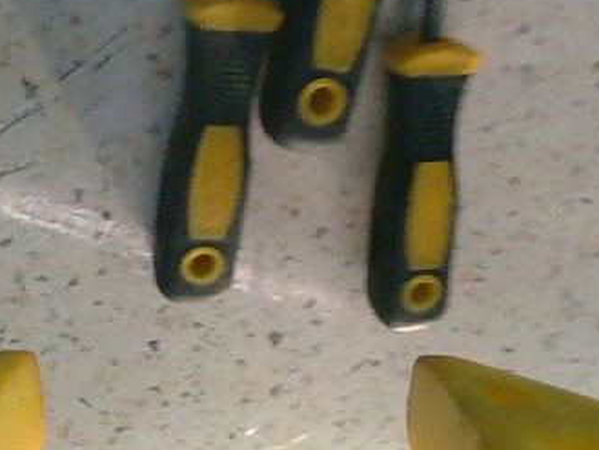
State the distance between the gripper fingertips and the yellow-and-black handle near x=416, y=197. About 6.0 cm
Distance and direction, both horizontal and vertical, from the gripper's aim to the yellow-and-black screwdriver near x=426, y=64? Right by 3.6 cm / up by 2.6 cm
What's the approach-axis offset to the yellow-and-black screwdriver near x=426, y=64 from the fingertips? About 5.3 cm
